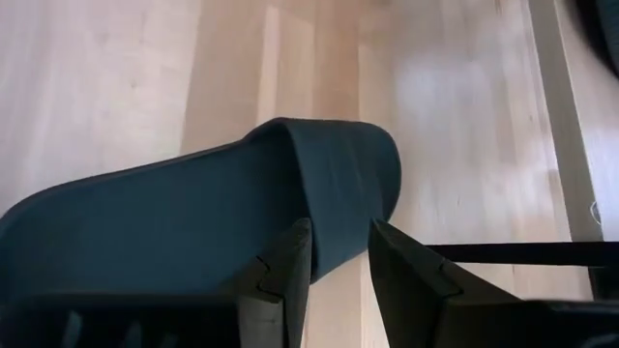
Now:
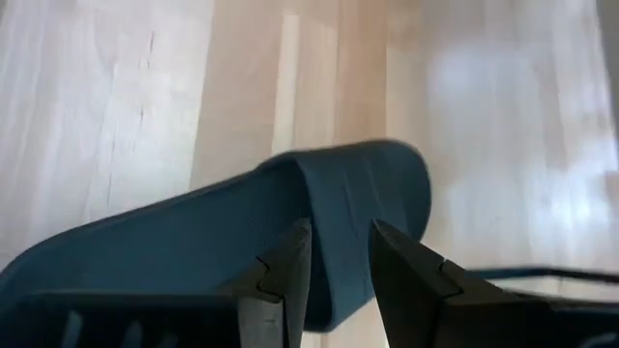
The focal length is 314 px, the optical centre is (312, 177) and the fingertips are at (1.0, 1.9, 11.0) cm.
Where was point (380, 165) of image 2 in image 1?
[359, 142]
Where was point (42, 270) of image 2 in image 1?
[37, 222]
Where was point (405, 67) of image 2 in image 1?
[376, 63]
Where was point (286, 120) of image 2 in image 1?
[269, 101]
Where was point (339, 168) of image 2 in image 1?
[325, 138]
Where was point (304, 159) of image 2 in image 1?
[292, 125]
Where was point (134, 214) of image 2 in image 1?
[129, 171]
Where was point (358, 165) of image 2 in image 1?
[340, 138]
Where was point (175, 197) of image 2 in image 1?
[167, 161]
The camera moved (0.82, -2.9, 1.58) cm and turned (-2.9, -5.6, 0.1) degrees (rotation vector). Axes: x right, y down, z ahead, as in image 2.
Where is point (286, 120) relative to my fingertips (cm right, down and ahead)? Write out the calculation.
Same point in image 1: (269, 101)
Lens distortion: small
With the camera's turn undone = (269, 101) rotated by (2.9, 5.6, -0.1) degrees = (299, 85)
Shift in y = 85 - 120 = -35 px
Pixels from centre = 85 - 177 = -92 px
Depth = (focal length * move down - pixels from centre * move ahead) / shift = (314 * (-2.9) - (-92) * 1.58) / (-35) = (-910.6 - (-145.36)) / (-35) = -765.24 / (-35) = 21.9 cm
Right of the camera = (x - centre x) * depth / focal length = (286 - 312) * 21.9 / 314 = -1.8 cm
Down from the camera = (y - centre y) * depth / focal length = (120 - 177) * 21.9 / 314 = -4.0 cm
From the fingertips = (right, down, depth) - fingertips = (-1.8, -4.0, 21.9) - (1.0, 1.9, 11.0) = (-2.8, -5.9, 10.9) cm
Between the fingers? no
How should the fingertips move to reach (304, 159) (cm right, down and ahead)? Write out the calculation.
Same point in image 1: (292, 125)
Lens distortion: small
With the camera's turn undone = (292, 125) rotated by (2.9, 5.6, -0.1) degrees = (323, 109)
Shift in y = 109 - 159 = -50 px
Pixels from centre = 109 - 177 = -68 px
Depth = (focal length * move down - pixels from centre * move ahead) / shift = (314 * (-2.9) - (-68) * 1.58) / (-50) = (-910.6 - (-107.44)) / (-50) = -803.16 / (-50) = 16.1 cm
Right of the camera = (x - centre x) * depth / focal length = (304 - 312) * 16.1 / 314 = -0.4 cm
Down from the camera = (y - centre y) * depth / focal length = (159 - 177) * 16.1 / 314 = -0.9 cm
From the fingertips = (right, down, depth) - fingertips = (-0.4, -0.9, 16.1) - (1.0, 1.9, 11.0) = (-1.4, -2.8, 5.1) cm
Between the fingers? no
